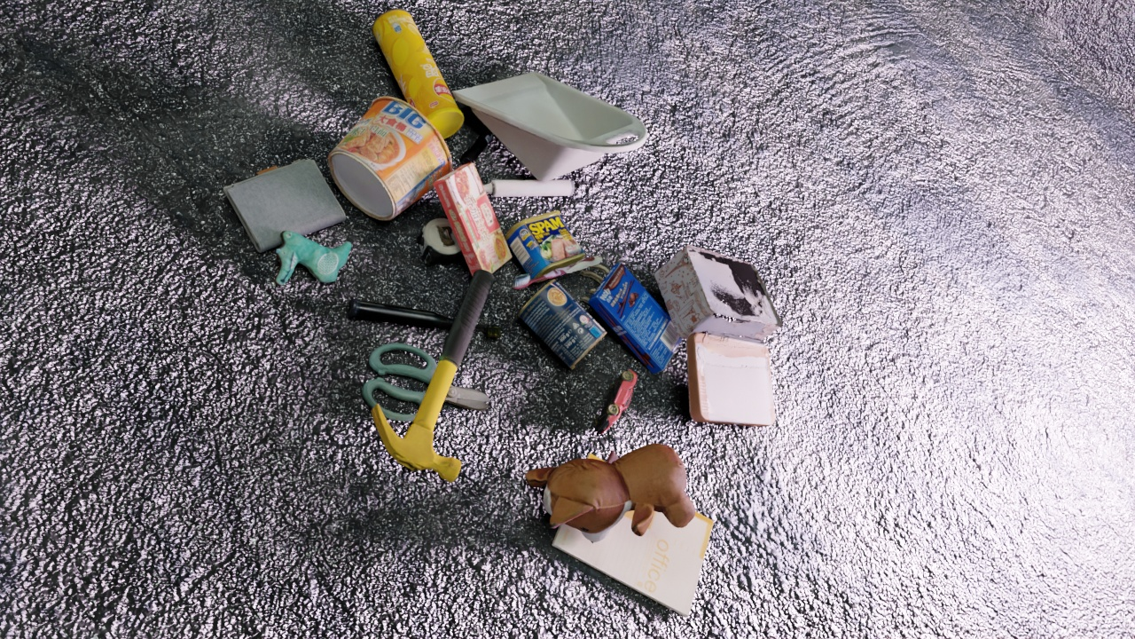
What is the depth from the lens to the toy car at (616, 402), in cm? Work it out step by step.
Edges: (632, 369), (601, 434)
Physical span across the view: about 10.2 cm
Span in pixels = sqrt((632 - 601)^2 + (434 - 369)^2) = 72 px
Focal length: about 810 px
Distance = focal length * physical span / span in pixels = 810 * 10.2 / 72 = 114.8 cm
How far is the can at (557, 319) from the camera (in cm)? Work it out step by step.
Edges: (533, 295), (589, 351)
Physical span across the view: about 11.5 cm
Span in pixels = sqrt((589 - 533)^2 + (351 - 295)^2) = 79 px
Distance = focal length * physical span / span in pixels = 810 * 11.5 / 79 = 117.9 cm
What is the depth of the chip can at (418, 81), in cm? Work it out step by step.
Edges: (385, 13), (450, 136)
Physical span across the view: about 22.1 cm
Span in pixels = sqrt((450 - 385)^2 + (136 - 13)^2) = 139 px
Distance = focal length * physical span / span in pixels = 810 * 22.1 / 139 = 128.8 cm
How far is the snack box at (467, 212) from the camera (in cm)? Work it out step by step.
Edges: (452, 170), (493, 273)
Physical span across the view: about 15.8 cm
Span in pixels = sqrt((493 - 452)^2 + (273 - 170)^2) = 111 px
Distance = focal length * physical span / span in pixels = 810 * 15.8 / 111 = 115.3 cm
